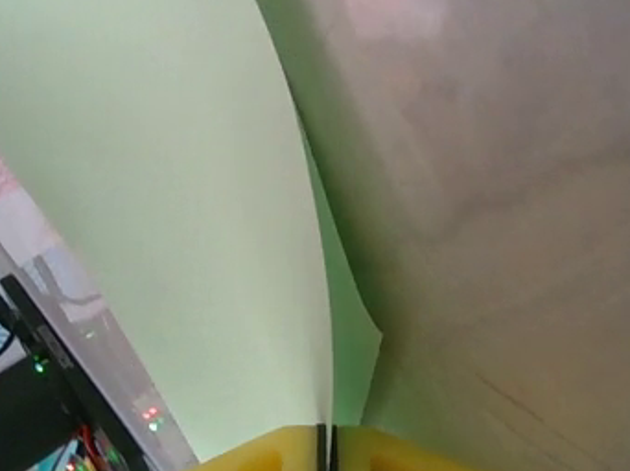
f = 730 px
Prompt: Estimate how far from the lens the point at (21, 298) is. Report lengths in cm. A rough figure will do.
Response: 49 cm

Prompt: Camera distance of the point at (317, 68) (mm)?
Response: 70 mm

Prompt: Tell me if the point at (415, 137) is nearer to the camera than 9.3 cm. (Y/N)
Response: Y

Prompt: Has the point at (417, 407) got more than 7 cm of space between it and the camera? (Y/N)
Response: Y

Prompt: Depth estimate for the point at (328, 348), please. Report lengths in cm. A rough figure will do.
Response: 9 cm

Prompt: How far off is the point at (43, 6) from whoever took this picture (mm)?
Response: 106 mm

